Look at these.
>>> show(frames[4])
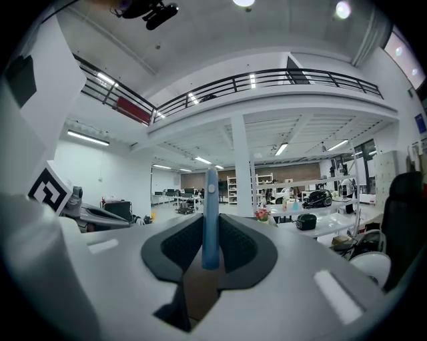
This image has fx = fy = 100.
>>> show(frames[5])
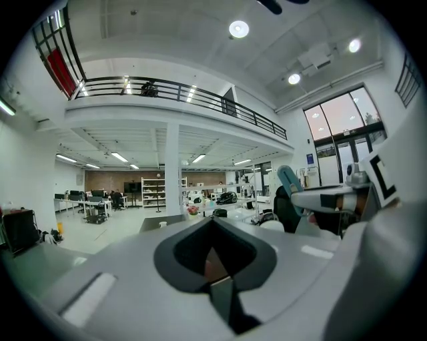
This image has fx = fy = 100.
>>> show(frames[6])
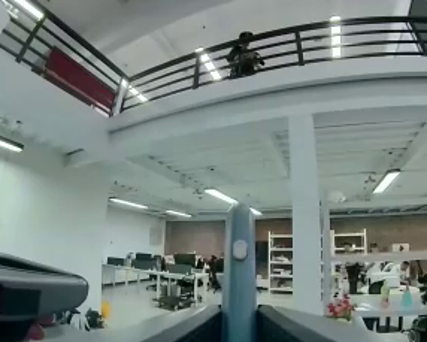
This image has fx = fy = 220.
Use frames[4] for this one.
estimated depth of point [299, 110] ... 120 cm
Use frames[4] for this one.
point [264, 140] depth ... 291 cm
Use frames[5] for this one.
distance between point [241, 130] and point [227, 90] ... 250 cm
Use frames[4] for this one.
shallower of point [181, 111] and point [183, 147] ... point [181, 111]
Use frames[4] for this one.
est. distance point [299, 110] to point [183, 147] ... 332 cm
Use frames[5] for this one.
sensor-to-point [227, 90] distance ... 343 cm
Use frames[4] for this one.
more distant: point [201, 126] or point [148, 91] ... point [148, 91]
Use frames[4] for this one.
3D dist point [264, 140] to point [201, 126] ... 215 cm
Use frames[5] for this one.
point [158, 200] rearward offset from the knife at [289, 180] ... 510 cm
